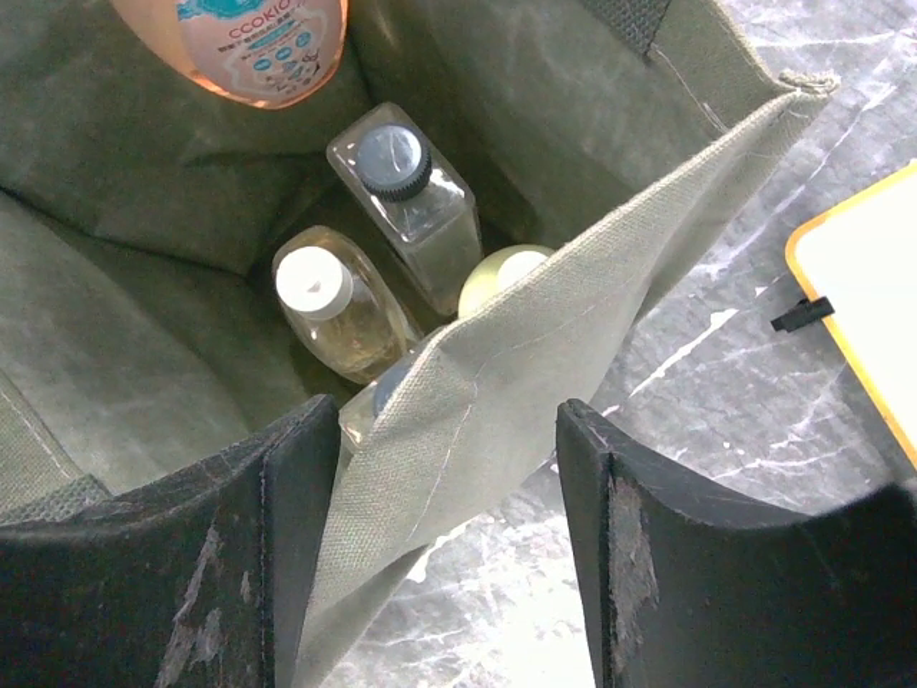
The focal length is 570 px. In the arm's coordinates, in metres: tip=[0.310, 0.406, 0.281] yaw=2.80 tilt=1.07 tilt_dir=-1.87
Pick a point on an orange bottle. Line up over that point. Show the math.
Orange bottle: pixel (262, 53)
Going straight down, the gripper lands at: (457, 403)
Offset right in the image ≈ -0.094 m
Offset up in the image ≈ 0.158 m
Image right, in the arm's axes = (cos(yaw), sin(yaw)) = (cos(2.80), sin(2.80)) = (-0.942, 0.335)
Image up, in the arm's axes = (-sin(yaw), cos(yaw)) = (-0.335, -0.942)
Move = offset right * image right + offset up * image up = -0.094 * (-0.942, 0.335) + 0.158 * (-0.335, -0.942) = (0.036, -0.180) m
New position = tip + move = (0.310, 0.406) + (0.036, -0.180) = (0.346, 0.226) m
Distance to move = sqrt(0.036^2 + (-0.180)^2) = 0.184 m
Lined up before moving (within 0.02 m)? 0.184 >= 0.02, so no
